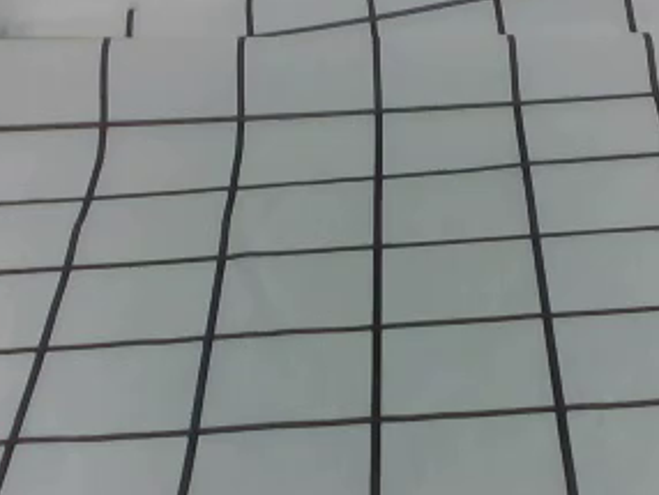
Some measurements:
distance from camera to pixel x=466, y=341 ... 41.1 cm
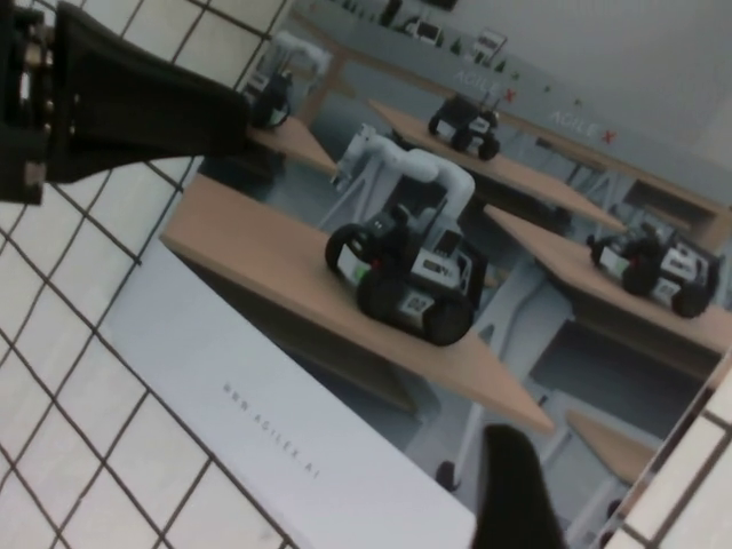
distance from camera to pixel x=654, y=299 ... 21.5 cm
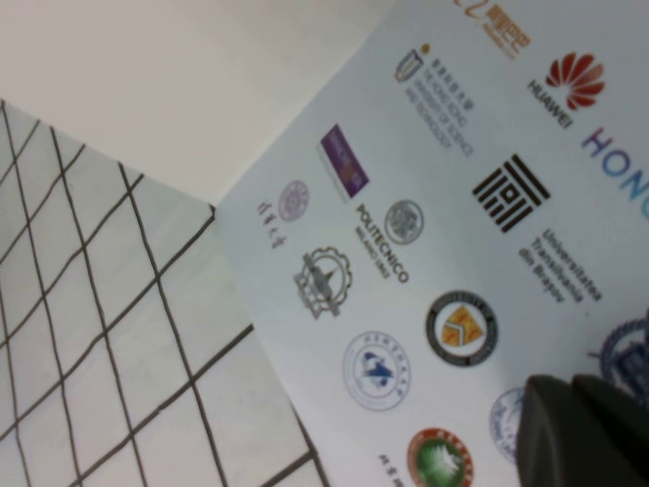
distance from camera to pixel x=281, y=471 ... 21.2 cm
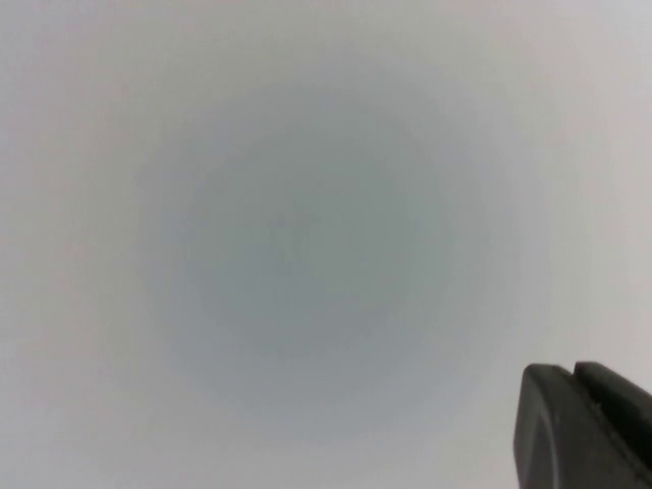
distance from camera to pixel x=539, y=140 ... 28.8 cm
